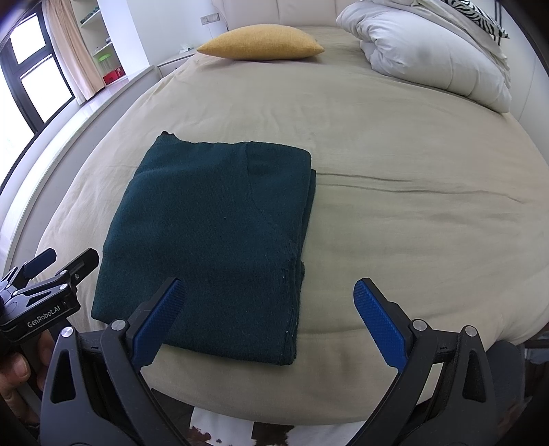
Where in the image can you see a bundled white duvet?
(429, 51)

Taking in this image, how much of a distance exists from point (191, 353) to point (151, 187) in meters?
0.194

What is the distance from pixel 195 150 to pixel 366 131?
0.267 metres

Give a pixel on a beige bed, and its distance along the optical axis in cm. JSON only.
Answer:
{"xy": [412, 192], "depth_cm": 22.9}

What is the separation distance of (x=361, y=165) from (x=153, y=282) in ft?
0.929

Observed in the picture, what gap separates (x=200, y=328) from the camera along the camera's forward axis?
0.153m

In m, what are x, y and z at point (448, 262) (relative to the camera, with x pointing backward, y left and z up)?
(-0.172, -0.202, -0.048)

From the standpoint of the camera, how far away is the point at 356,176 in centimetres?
25.2

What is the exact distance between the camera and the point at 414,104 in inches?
13.44

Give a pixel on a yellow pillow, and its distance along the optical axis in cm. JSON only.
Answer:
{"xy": [261, 43], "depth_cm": 48.7}

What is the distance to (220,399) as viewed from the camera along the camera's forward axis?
5.26 inches

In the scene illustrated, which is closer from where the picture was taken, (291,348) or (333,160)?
(291,348)

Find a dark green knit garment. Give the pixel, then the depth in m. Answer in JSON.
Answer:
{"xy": [213, 233], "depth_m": 0.195}

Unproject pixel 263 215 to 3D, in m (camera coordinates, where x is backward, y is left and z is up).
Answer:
(-0.199, 0.005, 0.005)

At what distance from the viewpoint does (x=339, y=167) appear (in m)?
0.263

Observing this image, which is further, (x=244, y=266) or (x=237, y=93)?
(x=237, y=93)

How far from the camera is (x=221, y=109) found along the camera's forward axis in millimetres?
383

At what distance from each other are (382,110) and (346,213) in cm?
26.8

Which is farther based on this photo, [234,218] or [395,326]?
[234,218]

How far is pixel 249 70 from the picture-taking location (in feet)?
1.670

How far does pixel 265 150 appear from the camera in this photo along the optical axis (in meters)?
0.255
